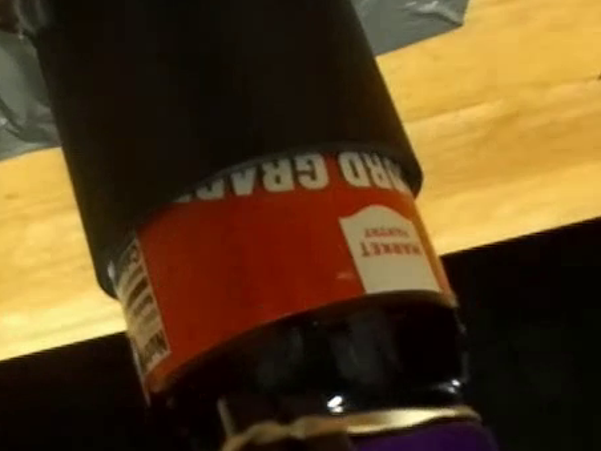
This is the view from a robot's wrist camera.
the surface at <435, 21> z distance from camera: 31 centimeters
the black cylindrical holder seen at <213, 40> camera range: 21 centimeters
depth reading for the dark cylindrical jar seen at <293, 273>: 20 centimeters
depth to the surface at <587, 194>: 50 centimeters
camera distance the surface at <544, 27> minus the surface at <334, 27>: 11 centimeters
